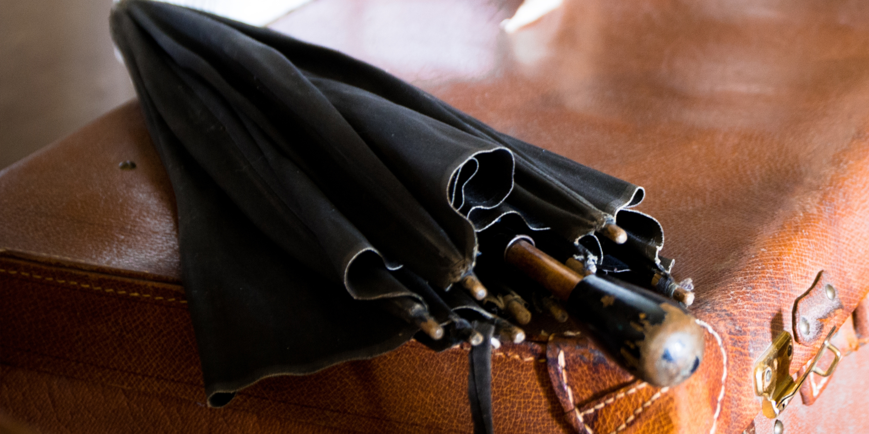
which of the spot at pixel (126, 180) and the wooden shaft does the camera see from farther away
Answer:
The spot at pixel (126, 180) is the farther one.
which is deeper the spot at pixel (434, 253) or the spot at pixel (90, 266)
Answer:
I'd go with the spot at pixel (90, 266).
Estimate the distance from the camera to the brass latch. [millimeters]
Answer:
About 521 mm.
Measure the straight-line distance from the wooden shaft at pixel (542, 268) to the brass latch at pixel (780, 373). [millimeters]
Answer:
Estimated: 188 mm.
So how far away from us is the spot at pixel (828, 240) in this picture? [millimeters]
Answer:
Its depth is about 584 mm.
